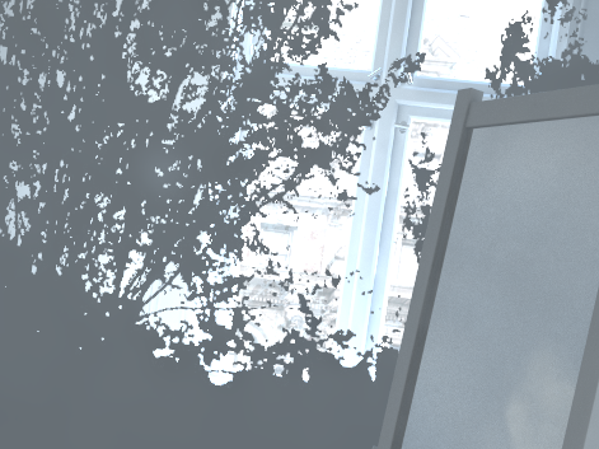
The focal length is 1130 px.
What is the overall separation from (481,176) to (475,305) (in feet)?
0.68

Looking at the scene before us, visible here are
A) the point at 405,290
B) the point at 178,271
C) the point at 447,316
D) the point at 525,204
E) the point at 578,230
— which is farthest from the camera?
the point at 405,290

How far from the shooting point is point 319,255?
3.81m

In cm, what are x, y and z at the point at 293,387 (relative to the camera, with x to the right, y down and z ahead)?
(-2, 46, 314)

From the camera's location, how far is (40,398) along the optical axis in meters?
3.28

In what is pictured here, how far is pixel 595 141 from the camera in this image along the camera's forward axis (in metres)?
1.52

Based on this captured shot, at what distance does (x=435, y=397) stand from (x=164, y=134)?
1.74 m

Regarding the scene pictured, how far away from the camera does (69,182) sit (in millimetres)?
3303

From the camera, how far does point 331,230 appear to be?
3809mm

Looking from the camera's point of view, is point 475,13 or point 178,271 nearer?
point 178,271

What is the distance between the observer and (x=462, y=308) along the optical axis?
1.71m

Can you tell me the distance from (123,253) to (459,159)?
5.39ft

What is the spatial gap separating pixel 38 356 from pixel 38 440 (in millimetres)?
248

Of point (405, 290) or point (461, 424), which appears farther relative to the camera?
point (405, 290)

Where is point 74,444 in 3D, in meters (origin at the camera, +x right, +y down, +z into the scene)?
(-0.66, 0.64, 3.25)

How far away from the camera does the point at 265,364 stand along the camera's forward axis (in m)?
3.16

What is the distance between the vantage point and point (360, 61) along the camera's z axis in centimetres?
383

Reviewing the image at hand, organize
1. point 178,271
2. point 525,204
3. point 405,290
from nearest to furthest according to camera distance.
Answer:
point 525,204, point 178,271, point 405,290

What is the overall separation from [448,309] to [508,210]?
0.61 feet

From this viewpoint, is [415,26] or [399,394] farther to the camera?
[415,26]

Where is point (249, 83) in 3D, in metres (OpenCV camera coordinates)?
(-0.14, -0.39, 3.22)

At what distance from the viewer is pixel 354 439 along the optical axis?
122 inches

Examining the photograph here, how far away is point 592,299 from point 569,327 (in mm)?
51
